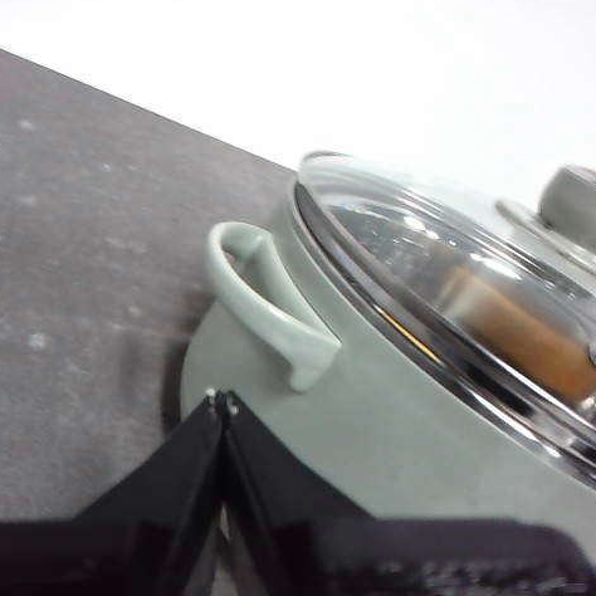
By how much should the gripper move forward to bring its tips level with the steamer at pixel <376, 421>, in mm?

Around 43mm

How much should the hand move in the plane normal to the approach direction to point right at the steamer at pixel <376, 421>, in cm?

5.0cm to the right and 3.1cm down

